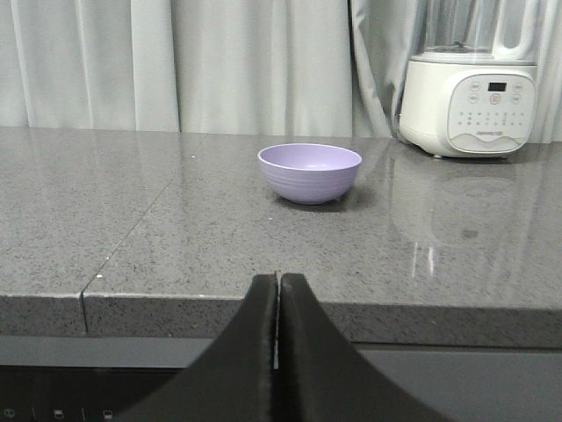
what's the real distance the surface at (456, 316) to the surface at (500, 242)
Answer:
Estimated: 6.0 inches.
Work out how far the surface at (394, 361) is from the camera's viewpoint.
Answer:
The depth is 15.5 inches.
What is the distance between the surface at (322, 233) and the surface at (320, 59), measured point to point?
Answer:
It's about 21.6 inches.
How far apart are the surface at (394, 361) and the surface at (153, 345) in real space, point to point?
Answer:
approx 8.5 inches
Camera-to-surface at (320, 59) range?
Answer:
Close to 36.2 inches.
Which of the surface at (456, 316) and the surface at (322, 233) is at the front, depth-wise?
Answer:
I'd say the surface at (456, 316).
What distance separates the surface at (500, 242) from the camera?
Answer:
The depth is 18.6 inches.
